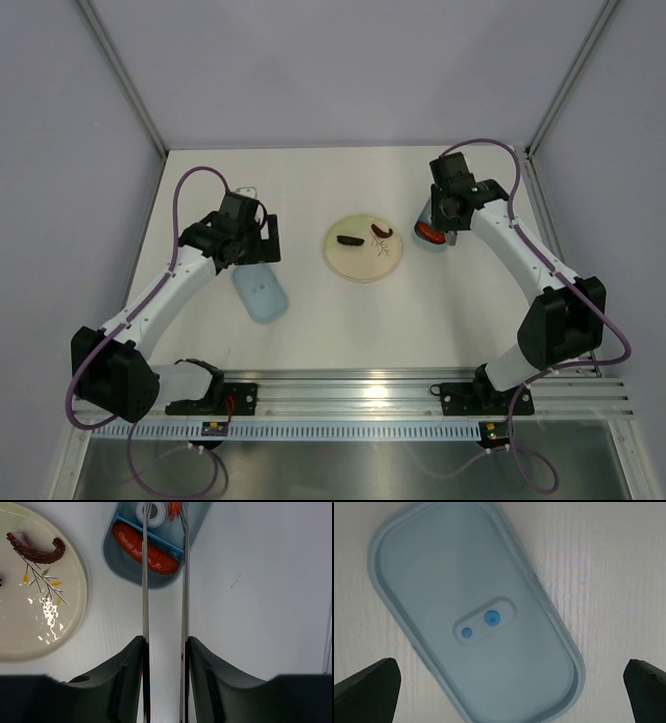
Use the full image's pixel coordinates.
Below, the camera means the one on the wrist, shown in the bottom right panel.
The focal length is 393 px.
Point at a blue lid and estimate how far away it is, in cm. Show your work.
Position in the image: (473, 625)
Edges: (416, 649), (536, 579)
Apparent size = √((536 − 416)² + (649 − 579)²) = 139 px
Physical size ≈ 10.1 cm
Depth = focal length × physical size / apparent size = 393 × 10.1 / 139 = 28.6 cm
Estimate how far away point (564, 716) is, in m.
0.31
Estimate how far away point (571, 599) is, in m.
0.28
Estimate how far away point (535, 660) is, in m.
0.29
